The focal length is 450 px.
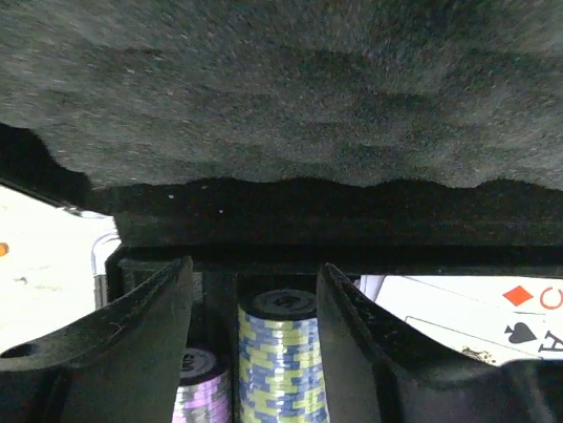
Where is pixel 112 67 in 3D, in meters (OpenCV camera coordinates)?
(-0.033, -0.028, 0.088)

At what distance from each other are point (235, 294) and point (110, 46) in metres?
0.133

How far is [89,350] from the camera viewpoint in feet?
0.241

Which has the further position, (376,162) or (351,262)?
(351,262)

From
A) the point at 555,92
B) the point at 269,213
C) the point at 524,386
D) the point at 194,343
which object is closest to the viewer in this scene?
the point at 524,386

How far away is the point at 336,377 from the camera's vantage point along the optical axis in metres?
0.103

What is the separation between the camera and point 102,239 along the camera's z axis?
0.577 ft

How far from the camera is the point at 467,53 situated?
83 millimetres

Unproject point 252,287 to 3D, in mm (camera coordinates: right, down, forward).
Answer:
(-13, 33, 196)

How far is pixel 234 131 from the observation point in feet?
0.394

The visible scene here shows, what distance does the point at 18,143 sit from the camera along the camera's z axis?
4.65 inches

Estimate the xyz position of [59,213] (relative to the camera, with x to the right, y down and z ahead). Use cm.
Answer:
(-10.6, 0.1, 21.3)

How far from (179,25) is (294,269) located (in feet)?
0.362

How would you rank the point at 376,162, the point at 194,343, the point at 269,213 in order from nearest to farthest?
the point at 376,162
the point at 269,213
the point at 194,343

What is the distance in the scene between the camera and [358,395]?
0.255 feet

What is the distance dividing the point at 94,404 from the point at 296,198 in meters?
0.108

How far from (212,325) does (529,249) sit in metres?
0.135

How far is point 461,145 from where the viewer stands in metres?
0.132

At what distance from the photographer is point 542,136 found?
0.407ft

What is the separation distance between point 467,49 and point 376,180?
78mm

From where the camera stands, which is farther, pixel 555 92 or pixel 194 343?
pixel 194 343

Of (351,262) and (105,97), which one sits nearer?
(105,97)

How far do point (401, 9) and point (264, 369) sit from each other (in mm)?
141
